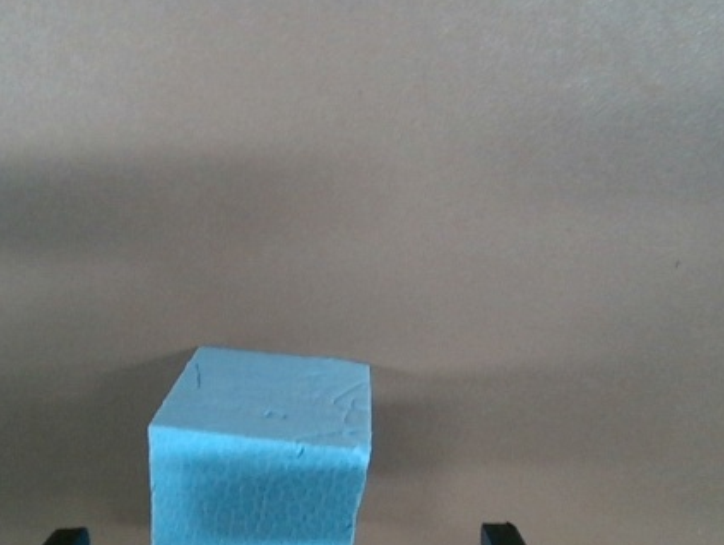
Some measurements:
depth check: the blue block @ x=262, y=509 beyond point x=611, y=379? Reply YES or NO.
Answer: NO
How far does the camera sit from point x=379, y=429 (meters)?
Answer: 0.232
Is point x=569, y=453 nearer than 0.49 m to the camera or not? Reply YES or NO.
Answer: YES
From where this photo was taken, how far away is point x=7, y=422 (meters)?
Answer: 0.231
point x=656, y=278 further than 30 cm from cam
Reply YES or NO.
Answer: NO
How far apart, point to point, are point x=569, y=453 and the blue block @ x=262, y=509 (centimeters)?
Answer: 11.7
